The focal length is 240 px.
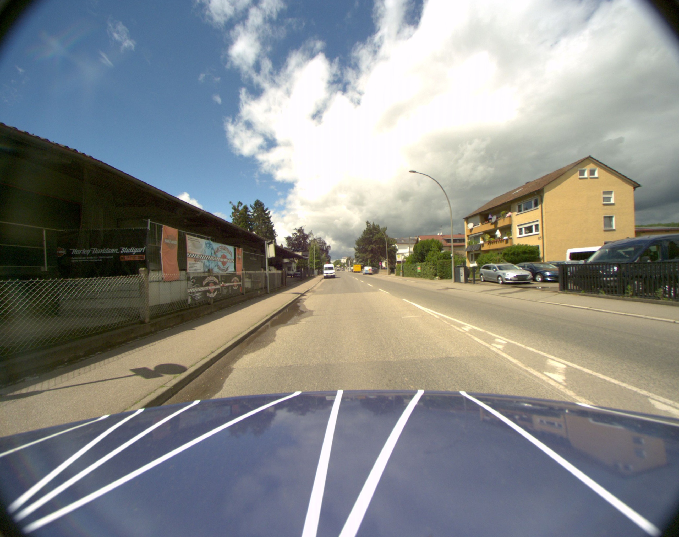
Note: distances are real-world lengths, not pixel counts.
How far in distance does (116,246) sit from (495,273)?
20.9 metres

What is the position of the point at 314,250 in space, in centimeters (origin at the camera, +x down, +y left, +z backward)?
(-546, 703, -6418)

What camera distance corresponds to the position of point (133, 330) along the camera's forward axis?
19.4 ft

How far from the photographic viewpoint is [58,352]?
3802 millimetres

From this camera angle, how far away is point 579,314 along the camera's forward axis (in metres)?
7.77

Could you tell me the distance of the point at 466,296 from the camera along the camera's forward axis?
1309 cm

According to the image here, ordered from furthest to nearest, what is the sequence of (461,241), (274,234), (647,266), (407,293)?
(274,234) > (461,241) > (407,293) > (647,266)

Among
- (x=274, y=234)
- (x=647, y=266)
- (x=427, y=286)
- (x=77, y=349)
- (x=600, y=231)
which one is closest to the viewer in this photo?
(x=77, y=349)

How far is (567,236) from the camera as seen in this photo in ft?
82.3

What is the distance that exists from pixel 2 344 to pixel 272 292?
37.2 ft

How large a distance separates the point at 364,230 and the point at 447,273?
32.7m

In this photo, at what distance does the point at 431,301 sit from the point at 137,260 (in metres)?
11.2

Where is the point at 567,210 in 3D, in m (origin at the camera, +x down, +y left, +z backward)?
(-6.32, -23.89, -25.09)

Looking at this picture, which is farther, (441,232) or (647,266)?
(441,232)

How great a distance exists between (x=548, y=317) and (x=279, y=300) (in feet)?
36.9

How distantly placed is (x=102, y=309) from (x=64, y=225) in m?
4.74

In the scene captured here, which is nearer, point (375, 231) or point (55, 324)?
point (55, 324)

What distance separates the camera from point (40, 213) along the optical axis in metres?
8.11

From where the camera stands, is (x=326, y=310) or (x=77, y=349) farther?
(x=326, y=310)

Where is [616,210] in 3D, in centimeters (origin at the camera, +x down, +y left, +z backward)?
(-643, -2916, -2526)

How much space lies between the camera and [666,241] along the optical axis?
9.84 metres

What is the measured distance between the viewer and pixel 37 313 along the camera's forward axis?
7.63 m

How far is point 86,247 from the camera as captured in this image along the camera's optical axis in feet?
21.2
